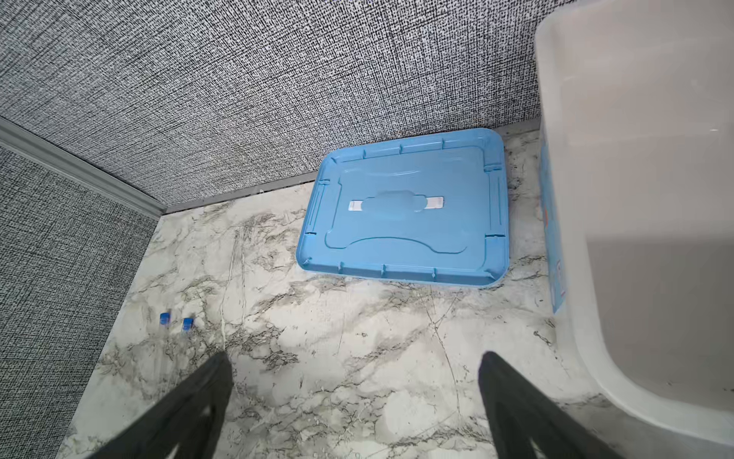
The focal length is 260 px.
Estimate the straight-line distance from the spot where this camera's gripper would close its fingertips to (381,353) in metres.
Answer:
0.283

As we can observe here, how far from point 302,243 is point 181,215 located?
44.5 cm

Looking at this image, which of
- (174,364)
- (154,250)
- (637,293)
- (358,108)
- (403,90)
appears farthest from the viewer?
(154,250)

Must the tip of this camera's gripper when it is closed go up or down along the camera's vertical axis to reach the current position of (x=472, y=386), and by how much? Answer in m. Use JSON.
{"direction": "down", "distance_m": 0.128}

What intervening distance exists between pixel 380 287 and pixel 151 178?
684 mm

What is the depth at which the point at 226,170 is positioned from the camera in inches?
24.75

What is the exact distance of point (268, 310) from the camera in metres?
0.455

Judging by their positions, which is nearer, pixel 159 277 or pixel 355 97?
pixel 355 97

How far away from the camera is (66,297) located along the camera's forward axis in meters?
0.606

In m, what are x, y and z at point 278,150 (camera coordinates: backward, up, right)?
(-0.556, 0.141, -0.168)

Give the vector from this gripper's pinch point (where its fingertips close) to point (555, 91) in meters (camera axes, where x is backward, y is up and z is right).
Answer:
(-0.125, 0.154, 0.172)

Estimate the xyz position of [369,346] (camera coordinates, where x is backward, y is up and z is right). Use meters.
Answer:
(-0.359, -0.165, 0.018)

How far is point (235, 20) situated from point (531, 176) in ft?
1.514

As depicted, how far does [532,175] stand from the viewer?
0.367 m

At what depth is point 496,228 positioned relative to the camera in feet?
1.141

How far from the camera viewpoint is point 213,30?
1.198ft

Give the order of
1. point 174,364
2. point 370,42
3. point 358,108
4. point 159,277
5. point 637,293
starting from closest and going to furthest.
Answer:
point 637,293, point 370,42, point 358,108, point 174,364, point 159,277

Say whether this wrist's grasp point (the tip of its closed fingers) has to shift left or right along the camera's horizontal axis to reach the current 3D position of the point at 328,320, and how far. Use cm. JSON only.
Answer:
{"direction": "left", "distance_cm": 4.3}

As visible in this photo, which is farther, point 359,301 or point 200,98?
point 200,98

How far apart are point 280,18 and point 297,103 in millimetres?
126

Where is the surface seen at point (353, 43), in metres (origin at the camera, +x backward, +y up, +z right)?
(-0.365, 0.235, -0.003)

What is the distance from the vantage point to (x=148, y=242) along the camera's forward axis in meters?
0.772

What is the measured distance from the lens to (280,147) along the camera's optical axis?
1.796 ft

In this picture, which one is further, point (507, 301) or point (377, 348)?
point (377, 348)

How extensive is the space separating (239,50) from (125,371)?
0.630m

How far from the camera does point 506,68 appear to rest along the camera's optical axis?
1.215 ft

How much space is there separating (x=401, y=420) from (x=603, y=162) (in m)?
0.401
